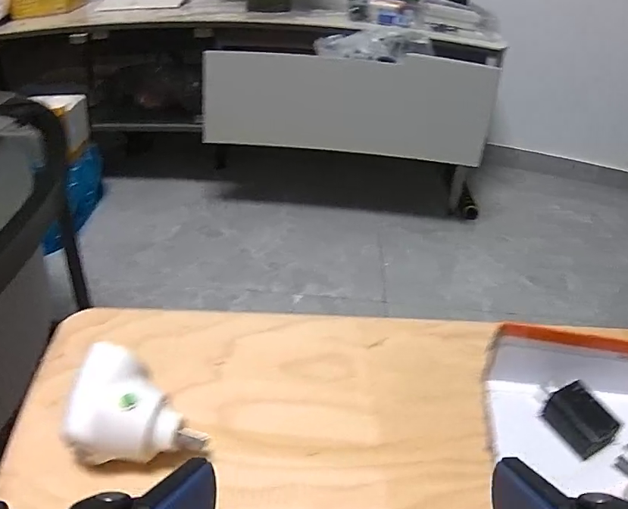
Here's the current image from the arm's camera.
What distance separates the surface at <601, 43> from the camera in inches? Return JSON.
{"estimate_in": 56.6}
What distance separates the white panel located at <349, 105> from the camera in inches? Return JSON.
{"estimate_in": 45.1}
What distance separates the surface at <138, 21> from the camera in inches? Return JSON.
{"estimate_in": 46.0}
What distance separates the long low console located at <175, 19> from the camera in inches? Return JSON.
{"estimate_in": 46.3}
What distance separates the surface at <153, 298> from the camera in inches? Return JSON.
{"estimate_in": 40.6}
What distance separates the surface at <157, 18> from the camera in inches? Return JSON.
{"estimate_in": 46.6}
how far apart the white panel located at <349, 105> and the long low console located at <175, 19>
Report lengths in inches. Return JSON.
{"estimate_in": 17.6}
